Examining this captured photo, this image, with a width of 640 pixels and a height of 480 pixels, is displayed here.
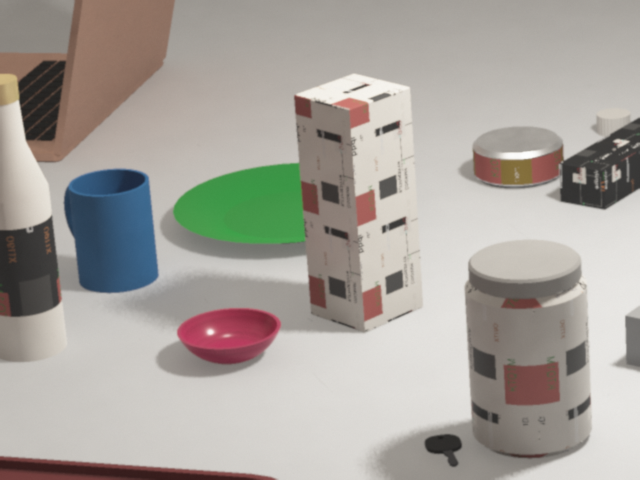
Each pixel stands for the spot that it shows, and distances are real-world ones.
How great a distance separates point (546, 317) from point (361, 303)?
299 mm

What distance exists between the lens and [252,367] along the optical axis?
2000 millimetres

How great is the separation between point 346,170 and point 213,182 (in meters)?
0.385

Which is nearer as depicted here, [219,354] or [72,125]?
[219,354]

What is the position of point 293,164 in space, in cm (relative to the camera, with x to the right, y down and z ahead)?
(-2.5, -7.2, 239.9)

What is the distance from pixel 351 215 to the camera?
6.615 ft

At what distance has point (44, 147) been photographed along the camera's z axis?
251.4 cm

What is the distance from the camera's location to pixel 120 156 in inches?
98.77

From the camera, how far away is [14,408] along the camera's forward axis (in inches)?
77.14

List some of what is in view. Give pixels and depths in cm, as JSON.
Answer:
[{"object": "mug", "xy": [112, 230], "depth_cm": 214.8}, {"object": "can", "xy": [517, 157], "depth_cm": 232.6}]

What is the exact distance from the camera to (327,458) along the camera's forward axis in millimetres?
1837

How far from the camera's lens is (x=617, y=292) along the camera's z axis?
2.090 m

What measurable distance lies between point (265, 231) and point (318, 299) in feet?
0.675

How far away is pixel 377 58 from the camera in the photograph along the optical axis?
2.757m

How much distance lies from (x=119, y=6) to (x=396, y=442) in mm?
845

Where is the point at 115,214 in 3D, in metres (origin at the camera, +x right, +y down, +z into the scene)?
(-0.174, -0.022, 2.144)

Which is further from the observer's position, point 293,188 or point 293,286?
point 293,188

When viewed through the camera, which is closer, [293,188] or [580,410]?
[580,410]
